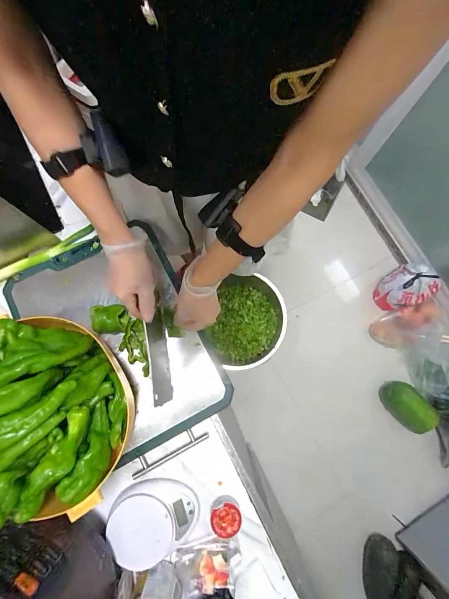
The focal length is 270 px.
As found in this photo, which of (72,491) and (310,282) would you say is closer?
(72,491)

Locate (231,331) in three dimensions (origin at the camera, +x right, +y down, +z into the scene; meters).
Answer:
(0.021, 0.093, 0.786)

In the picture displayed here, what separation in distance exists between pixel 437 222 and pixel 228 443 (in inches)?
51.57

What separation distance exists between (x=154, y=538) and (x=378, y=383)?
1175 mm

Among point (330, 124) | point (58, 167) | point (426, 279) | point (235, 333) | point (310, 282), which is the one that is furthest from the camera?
point (310, 282)

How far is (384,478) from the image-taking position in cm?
122.9

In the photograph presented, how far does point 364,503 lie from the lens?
1.218 m

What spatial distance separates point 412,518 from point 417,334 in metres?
0.799

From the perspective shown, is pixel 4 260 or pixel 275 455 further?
pixel 275 455

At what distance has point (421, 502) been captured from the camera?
1.192m

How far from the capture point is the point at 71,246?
564 mm

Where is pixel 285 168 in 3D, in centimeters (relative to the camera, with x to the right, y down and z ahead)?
(6.3, -13.8, 28.6)

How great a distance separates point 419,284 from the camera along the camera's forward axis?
1179 mm

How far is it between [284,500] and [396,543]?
1.556 feet

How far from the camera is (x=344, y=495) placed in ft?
4.038

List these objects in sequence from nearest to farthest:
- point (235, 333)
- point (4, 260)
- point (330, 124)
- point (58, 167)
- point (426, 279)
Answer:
point (330, 124), point (58, 167), point (4, 260), point (235, 333), point (426, 279)

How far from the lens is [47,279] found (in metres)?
0.547

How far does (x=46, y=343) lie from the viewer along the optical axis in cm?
41.7

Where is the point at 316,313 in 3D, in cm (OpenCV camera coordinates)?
(53.8, 8.0, 159.7)

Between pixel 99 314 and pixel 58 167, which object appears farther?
pixel 99 314

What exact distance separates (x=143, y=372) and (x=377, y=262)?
1432 millimetres

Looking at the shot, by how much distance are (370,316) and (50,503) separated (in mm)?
1457

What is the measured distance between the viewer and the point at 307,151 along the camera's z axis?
0.262 metres
